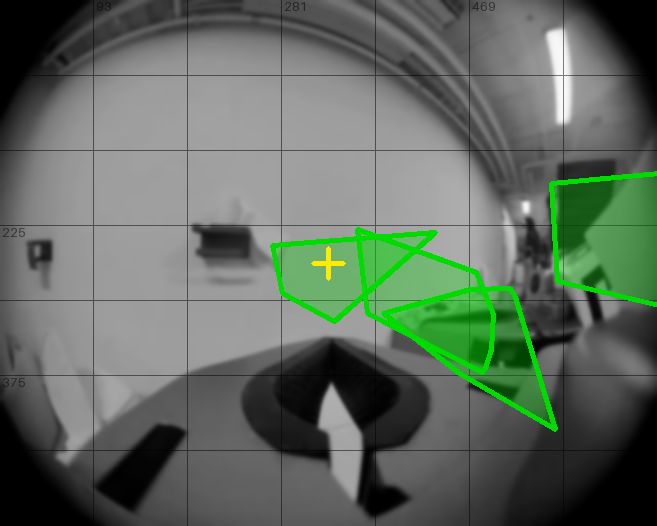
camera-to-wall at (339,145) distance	24.1 inches
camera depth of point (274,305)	21.3 inches
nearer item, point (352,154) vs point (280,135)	point (280,135)
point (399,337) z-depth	30.3 inches
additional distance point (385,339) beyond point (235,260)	12.0 inches
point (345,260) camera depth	25.7 inches
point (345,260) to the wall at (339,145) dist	20.9 inches
